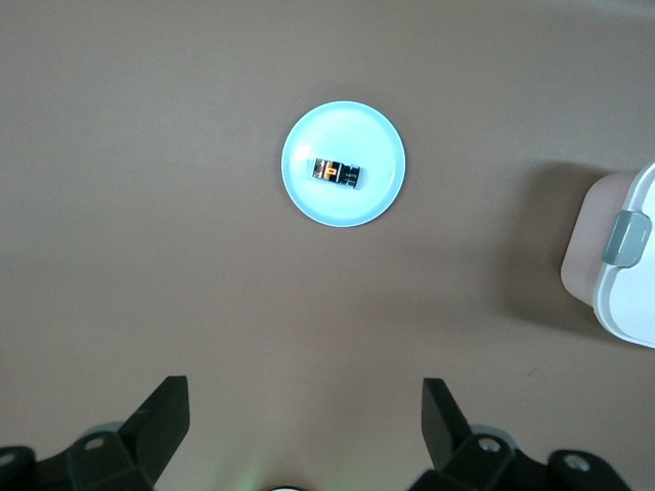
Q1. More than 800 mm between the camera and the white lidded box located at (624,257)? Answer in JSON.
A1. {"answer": false}

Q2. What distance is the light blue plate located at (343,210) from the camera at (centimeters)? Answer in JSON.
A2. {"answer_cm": 61.8}

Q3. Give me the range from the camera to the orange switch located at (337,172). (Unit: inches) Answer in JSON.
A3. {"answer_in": 23.0}

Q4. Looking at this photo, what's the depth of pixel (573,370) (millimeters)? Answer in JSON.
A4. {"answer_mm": 651}

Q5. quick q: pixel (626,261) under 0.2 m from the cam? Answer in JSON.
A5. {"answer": false}

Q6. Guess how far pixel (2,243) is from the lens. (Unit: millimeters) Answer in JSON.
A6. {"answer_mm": 650}

